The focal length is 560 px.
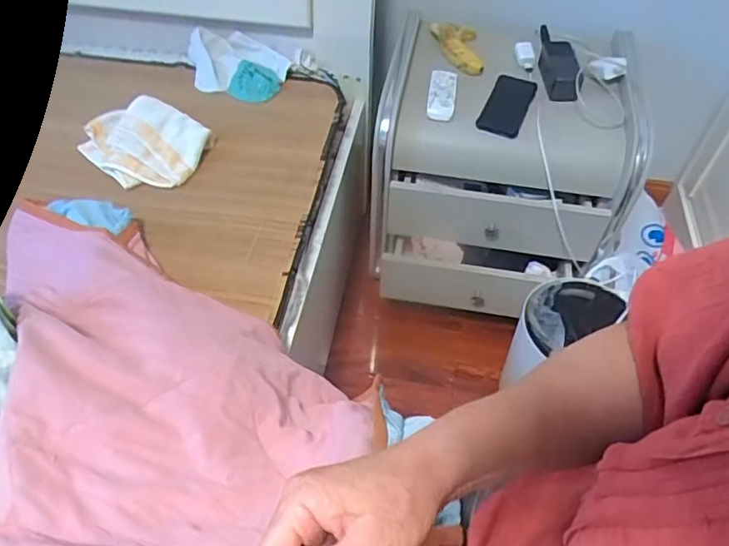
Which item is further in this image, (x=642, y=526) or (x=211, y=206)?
(x=211, y=206)

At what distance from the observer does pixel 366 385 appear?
1232mm

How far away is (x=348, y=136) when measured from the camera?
1203 mm

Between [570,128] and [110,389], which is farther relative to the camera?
[570,128]

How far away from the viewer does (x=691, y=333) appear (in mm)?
325

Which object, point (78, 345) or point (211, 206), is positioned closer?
point (78, 345)

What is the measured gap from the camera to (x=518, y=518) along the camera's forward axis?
433 millimetres

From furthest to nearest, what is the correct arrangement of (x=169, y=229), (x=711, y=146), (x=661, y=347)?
(x=711, y=146), (x=169, y=229), (x=661, y=347)

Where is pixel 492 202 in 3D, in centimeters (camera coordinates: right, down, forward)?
(24.1, -13.2, 104.4)

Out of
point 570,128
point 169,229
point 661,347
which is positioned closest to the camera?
point 661,347

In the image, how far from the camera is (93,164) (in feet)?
3.337

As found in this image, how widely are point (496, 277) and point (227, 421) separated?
2.174ft

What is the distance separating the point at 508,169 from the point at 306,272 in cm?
46.1

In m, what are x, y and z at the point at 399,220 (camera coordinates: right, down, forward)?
(0.071, -0.107, 1.126)

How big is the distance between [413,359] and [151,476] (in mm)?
819

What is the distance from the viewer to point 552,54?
1139 millimetres

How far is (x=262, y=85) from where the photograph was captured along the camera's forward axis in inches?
45.57

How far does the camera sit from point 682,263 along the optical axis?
0.368 metres

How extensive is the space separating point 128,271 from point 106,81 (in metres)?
0.585

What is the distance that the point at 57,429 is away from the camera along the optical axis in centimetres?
53.4

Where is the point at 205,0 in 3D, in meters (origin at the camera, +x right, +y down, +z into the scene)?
(-0.407, -0.697, 1.422)

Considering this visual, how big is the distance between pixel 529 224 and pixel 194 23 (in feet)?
2.676

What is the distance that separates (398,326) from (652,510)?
1054mm
